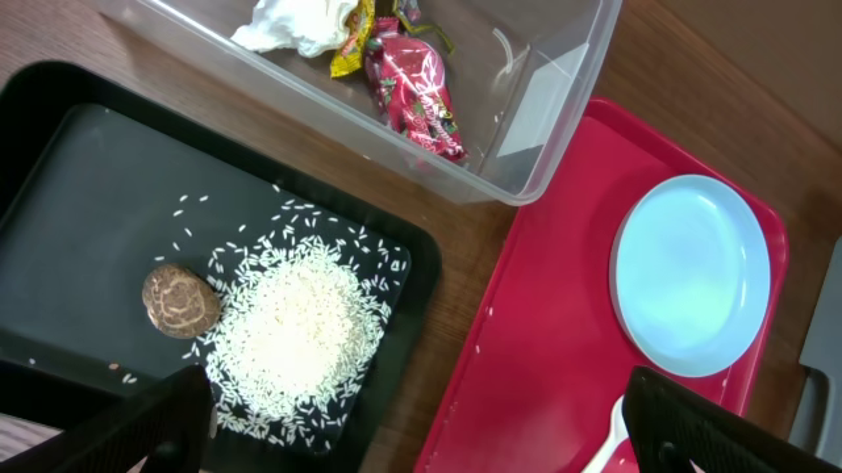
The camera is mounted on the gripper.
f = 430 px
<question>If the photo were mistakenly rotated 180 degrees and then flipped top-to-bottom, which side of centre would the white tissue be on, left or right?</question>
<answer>right</answer>
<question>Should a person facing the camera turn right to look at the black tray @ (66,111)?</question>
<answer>yes</answer>
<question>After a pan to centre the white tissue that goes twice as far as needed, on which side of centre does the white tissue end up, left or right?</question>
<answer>right</answer>
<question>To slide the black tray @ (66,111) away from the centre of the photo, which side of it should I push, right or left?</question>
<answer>right</answer>
